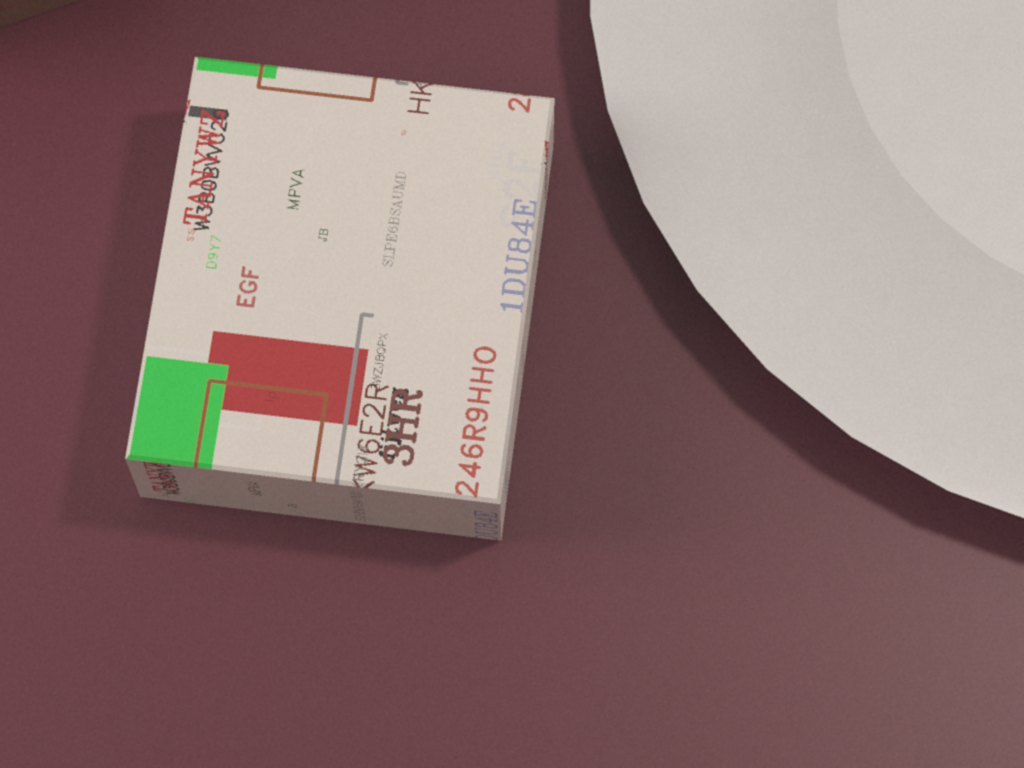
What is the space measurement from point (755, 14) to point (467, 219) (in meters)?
0.085

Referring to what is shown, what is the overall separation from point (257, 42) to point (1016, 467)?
0.190m

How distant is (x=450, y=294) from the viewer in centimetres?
63.9

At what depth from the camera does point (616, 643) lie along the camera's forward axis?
25.39 inches

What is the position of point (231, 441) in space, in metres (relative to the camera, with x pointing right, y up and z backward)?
(-0.056, -0.012, -0.629)

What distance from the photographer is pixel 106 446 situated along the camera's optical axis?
0.659m

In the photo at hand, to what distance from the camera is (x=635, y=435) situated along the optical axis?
25.96 inches

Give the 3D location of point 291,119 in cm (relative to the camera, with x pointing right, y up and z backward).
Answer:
(-4.6, 5.5, -65.2)

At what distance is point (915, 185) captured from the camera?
67.3cm

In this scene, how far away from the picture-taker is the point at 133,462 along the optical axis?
631 mm

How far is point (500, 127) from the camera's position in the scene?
651mm

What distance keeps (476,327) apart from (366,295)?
2.3 centimetres

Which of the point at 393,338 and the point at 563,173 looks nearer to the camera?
the point at 393,338

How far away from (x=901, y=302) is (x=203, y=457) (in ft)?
0.491

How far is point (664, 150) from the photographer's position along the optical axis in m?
0.664

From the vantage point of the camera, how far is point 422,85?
654 mm

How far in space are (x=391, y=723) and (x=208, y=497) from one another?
0.060m

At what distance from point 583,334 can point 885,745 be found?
4.23 inches

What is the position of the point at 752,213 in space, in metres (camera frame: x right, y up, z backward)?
(0.051, 0.036, -0.662)
